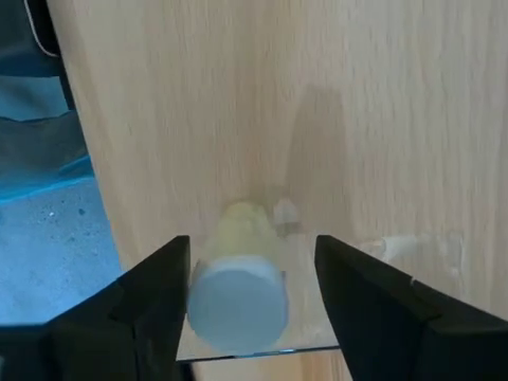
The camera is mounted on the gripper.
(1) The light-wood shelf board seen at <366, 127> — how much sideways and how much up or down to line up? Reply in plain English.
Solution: Go 1.7 inches to the right and 1.3 inches up.
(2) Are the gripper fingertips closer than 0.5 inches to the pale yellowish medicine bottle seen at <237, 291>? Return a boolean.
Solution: False
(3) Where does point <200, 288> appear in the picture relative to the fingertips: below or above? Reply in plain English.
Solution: Point <200, 288> appears below the fingertips in the picture.
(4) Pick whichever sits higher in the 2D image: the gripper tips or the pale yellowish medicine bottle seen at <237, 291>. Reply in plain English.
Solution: The gripper tips are higher in the 2D image.
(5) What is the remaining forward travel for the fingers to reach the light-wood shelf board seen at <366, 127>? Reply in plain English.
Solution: I'd say 1.4 inches.
